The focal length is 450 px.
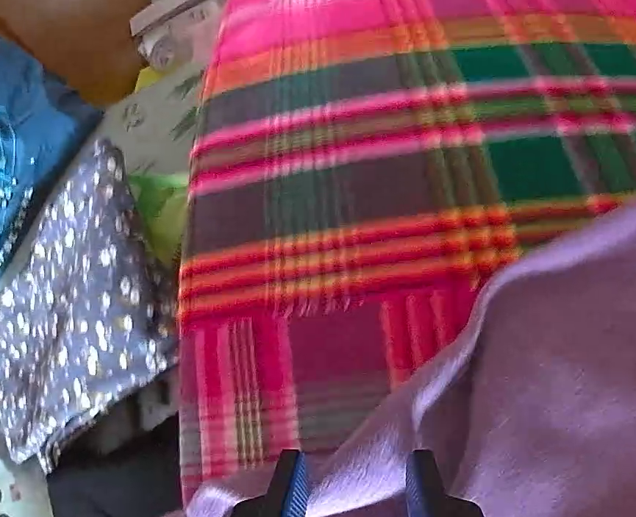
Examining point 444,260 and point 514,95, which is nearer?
point 444,260

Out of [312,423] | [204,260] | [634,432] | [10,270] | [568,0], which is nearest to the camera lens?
[634,432]

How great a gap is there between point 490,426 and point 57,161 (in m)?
0.518

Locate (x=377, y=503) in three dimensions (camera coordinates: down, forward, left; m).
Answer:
(0.075, 0.124, -0.018)

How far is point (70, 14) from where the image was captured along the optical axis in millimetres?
768

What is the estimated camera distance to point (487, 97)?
208 mm

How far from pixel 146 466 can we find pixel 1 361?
0.220m

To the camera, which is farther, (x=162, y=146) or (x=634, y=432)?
(x=162, y=146)

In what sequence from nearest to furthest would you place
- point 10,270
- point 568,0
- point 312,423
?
1. point 312,423
2. point 568,0
3. point 10,270

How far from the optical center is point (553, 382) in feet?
0.416

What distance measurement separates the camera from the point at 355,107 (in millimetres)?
223

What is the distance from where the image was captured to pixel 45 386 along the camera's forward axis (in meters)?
0.278

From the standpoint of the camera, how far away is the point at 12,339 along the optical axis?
1.145 ft

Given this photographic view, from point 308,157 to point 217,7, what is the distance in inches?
38.41

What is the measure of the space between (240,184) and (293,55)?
0.325 ft

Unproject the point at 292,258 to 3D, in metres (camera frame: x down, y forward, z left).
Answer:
(0.000, 0.191, 0.011)

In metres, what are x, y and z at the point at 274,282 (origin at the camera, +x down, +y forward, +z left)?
(0.010, 0.188, 0.018)

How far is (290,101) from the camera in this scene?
0.780 ft

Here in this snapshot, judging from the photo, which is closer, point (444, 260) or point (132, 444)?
point (444, 260)

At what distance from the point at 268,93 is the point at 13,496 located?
41.4 centimetres

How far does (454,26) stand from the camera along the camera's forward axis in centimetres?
24.1

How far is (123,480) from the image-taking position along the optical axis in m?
0.252

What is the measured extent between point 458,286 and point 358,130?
3.69 inches
